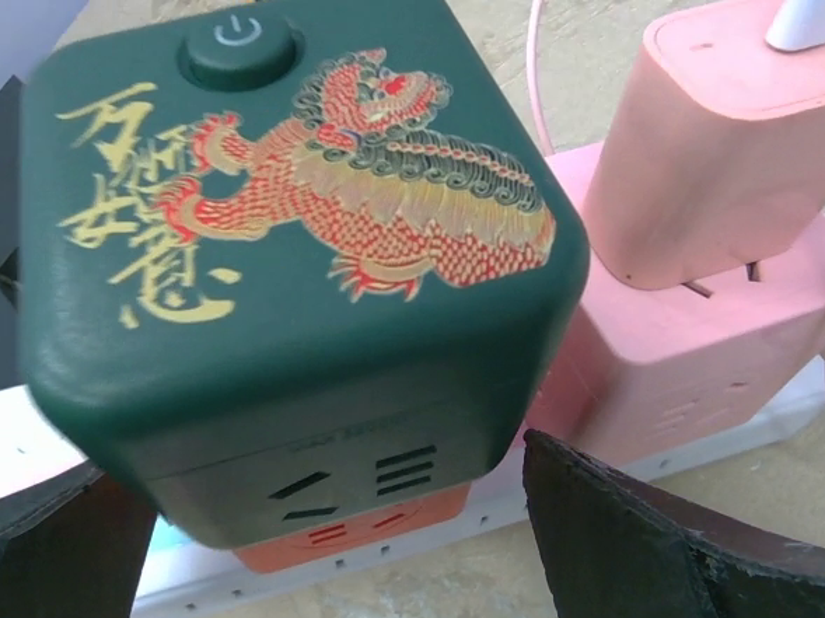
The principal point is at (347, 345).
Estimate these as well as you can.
Tell me where the green cube plug is, measured from the fingertips: x, y, z in inches, camera axes x right, y up, z forward.
-0.2, 1.4, -3.2

If the gripper's fingertips are the origin and the axes are the camera's (x right, y up, z forward), what are the pink adaptor's coordinates in inches?
2.5, 2.2, -2.1

